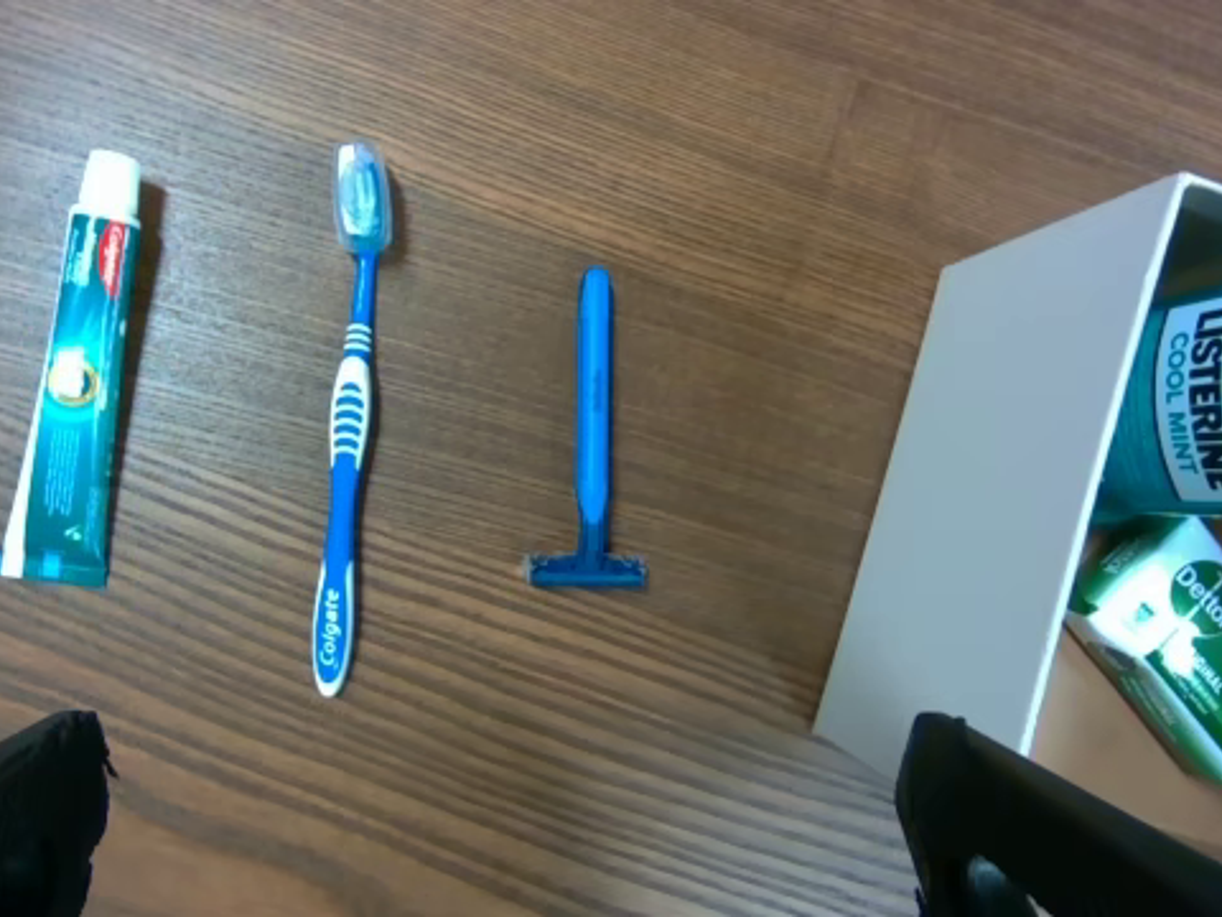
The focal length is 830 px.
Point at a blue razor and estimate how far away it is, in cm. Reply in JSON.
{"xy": [589, 569], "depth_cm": 29.3}
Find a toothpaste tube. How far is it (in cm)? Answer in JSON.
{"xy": [57, 538], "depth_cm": 27.5}
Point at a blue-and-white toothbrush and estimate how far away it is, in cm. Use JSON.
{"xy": [362, 174], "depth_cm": 27.9}
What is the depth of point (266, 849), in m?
0.287
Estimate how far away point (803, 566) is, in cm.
30.8
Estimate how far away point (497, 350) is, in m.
0.300
